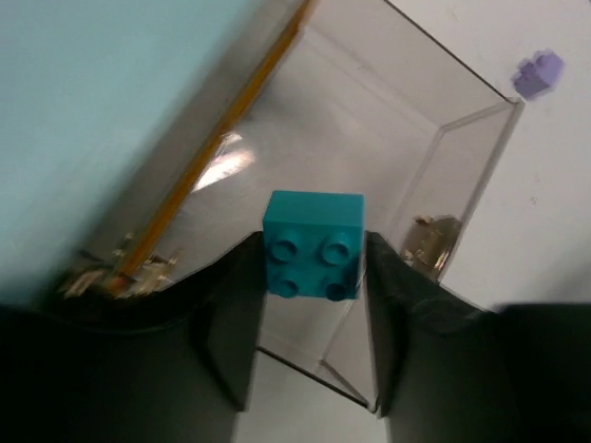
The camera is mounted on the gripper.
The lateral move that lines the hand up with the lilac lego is 7.5 inches to the right.
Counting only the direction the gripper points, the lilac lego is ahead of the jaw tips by 9.2 inches.
